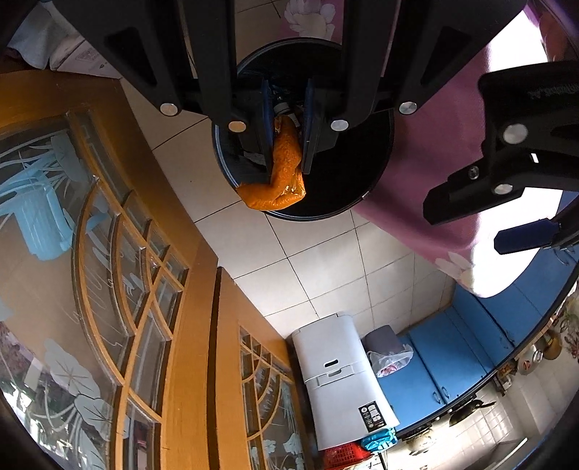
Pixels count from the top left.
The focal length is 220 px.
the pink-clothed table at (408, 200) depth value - 24.1 cm
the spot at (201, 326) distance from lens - 49.1 cm
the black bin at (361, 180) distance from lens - 27.7 cm
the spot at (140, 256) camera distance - 40.2 cm
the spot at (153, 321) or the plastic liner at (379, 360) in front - the spot at (153, 321)
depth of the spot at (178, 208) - 63.5 cm
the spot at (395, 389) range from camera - 103.7 cm
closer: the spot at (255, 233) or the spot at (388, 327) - the spot at (255, 233)
